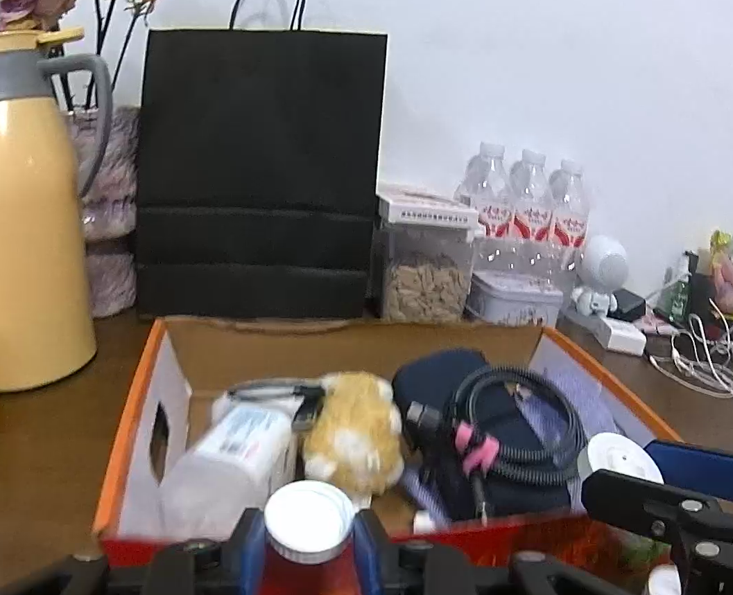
[INFO] the orange box at 130,426 camera range (meters): 0.23
[INFO] the tin at 512,295 camera depth (meters): 0.59
[INFO] camera-nearest of the yellow jug at 12,232 and the surface at 41,540: surface at 41,540
[INFO] the ribbed white screw cap at 308,517 distance to camera (meters): 0.15
[INFO] the dark pouch at 446,377 camera depth (meters): 0.33
